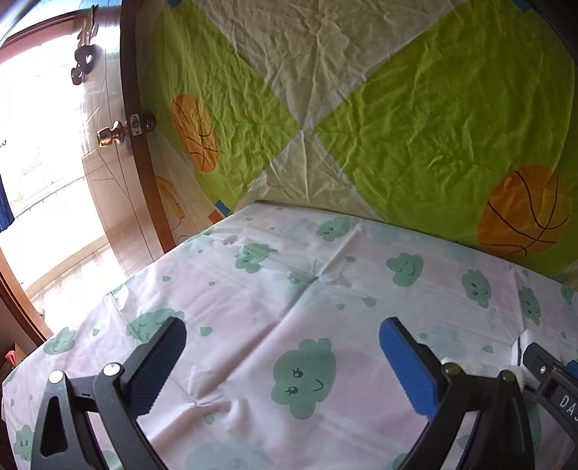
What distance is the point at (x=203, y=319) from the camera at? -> 19.7cm
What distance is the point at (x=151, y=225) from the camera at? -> 54.5cm
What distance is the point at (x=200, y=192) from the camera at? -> 51.9cm
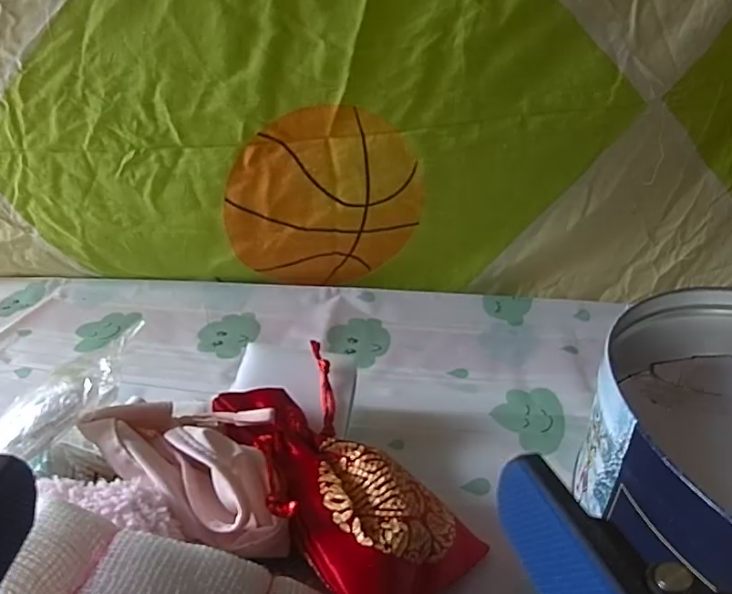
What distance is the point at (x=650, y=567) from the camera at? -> 7.4cm
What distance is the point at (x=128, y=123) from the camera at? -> 36.8cm
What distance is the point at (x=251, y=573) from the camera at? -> 14.3cm
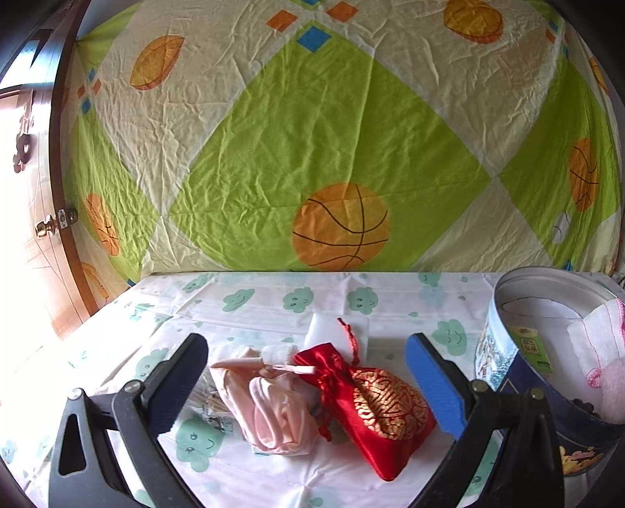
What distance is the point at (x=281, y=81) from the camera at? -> 25.3cm
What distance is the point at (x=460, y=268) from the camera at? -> 35.6cm
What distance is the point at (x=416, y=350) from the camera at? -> 9.7cm
